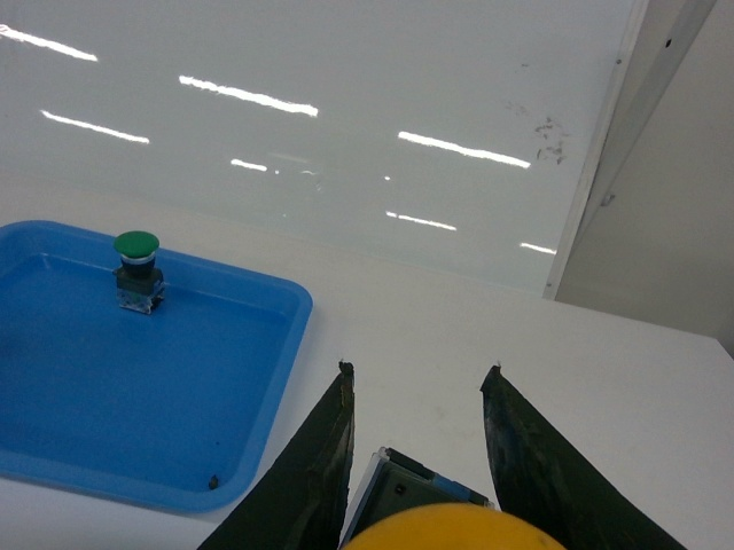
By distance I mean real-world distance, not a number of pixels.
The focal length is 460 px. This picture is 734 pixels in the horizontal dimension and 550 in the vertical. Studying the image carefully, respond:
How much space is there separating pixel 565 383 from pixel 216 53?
1.952ft

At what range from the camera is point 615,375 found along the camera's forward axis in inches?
22.01

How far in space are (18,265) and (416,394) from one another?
1.400 feet

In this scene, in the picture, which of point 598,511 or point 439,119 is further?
point 439,119

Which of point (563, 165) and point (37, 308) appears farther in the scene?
point (563, 165)

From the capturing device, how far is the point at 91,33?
58.0cm

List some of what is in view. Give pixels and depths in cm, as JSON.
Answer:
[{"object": "yellow button", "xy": [442, 531], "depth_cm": 6.1}]

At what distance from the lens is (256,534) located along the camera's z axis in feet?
0.194

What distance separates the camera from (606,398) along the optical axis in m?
0.522

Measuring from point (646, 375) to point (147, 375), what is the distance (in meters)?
0.568

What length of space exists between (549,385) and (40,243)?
0.575 metres

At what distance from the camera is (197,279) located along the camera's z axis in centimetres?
49.0

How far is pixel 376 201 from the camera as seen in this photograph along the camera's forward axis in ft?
2.110

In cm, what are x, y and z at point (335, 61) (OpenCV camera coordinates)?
(-5.0, -29.2, 59.4)

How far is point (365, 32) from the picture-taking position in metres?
0.585

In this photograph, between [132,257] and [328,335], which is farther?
[328,335]

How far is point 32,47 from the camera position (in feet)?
1.928

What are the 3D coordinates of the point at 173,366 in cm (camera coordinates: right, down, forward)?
(-18.0, 7.3, 41.1)
